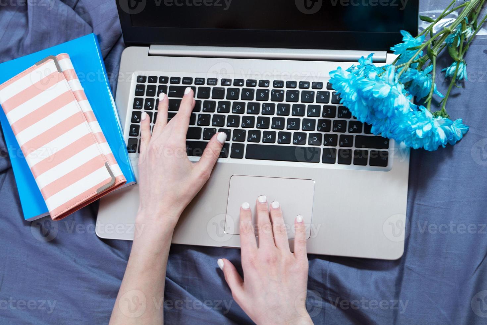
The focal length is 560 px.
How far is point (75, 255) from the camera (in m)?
0.748
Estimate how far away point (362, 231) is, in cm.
67.9
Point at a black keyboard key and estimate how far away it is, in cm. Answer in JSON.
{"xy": [283, 153], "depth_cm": 70.4}
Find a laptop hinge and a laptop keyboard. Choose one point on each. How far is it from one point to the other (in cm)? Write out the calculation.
Laptop hinge: pixel (264, 52), depth ≈ 73.6 cm
Laptop keyboard: pixel (263, 120), depth ≈ 71.3 cm
Offset in the image plane ≈ 9.1 cm
Depth offset = 73.6 - 71.3 = 2.3 cm
Distance = sqrt(offset in the image plane^2 + depth offset^2) = sqrt(9.1^2 + 2.3^2) = 9.4 cm
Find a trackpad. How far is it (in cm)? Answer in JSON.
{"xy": [273, 191], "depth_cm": 70.1}
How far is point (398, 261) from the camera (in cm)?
69.9
